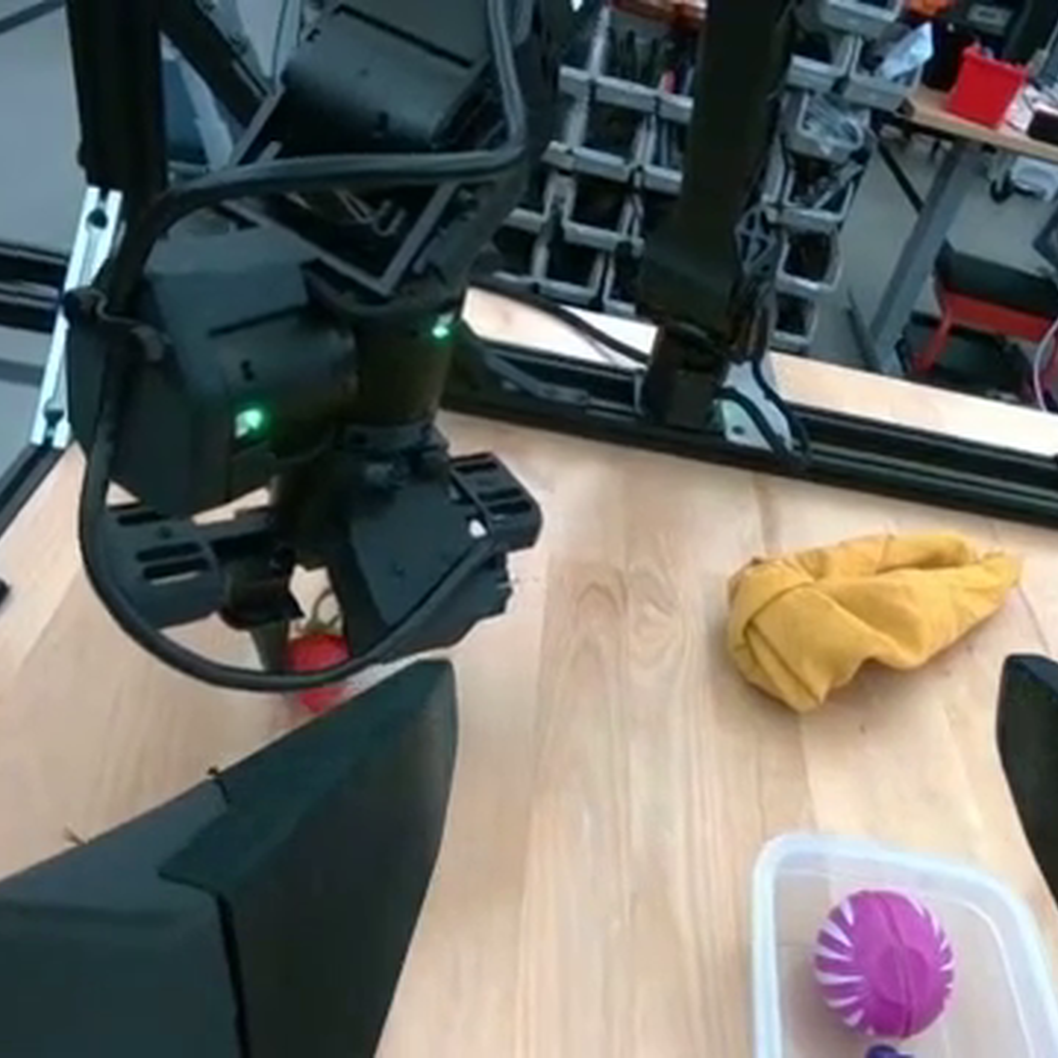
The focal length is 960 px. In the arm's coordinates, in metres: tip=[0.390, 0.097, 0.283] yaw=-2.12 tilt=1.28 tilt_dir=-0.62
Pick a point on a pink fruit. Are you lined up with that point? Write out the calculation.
Pink fruit: at (886, 959)
Where the gripper would land, going straight down: below the image
Error right in the image ≈ 0.143 m
Error up in the image ≈ 0.112 m
Image right, in the arm's axes = (cos(yaw), sin(yaw)) = (cos(-2.12), sin(-2.12)) = (-0.522, -0.853)
Image up, in the arm's axes = (-sin(yaw), cos(yaw)) = (0.853, -0.522)
Move = error right × image right + error up × image up = 0.143 × (-0.522, -0.853) + 0.112 × (0.853, -0.522) = (0.021, -0.180) m
New position = tip + move = (0.390, 0.097) + (0.021, -0.180) = (0.411, -0.083) m
Length of the move = √(0.021² + (-0.180)²) = 0.181 m
Lined up (within 0.02 m)? 0.181 ≥ 0.02, so no
